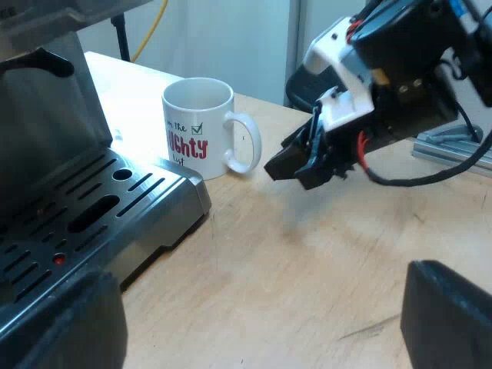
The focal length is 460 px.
For the espresso machine at x=46, y=115 and the mug at x=196, y=127, which is farther from the camera? Format: JSON Answer: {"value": "mug"}
So how far away from us is the wooden bench at x=307, y=269 in this picture (inches)? Format: JSON Answer: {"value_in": 17.4}
How far is the espresso machine at x=46, y=115 to the mug at x=196, y=127 (inches)? Format: JSON Answer: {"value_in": 5.8}
How far should the jaws open to grab the mug at x=196, y=127 (inches)? Format: JSON Answer: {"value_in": 4.1}
What is the distance between the camera and the slotted drip tray at x=115, y=200 (inches)? Format: JSON Answer: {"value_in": 17.3}
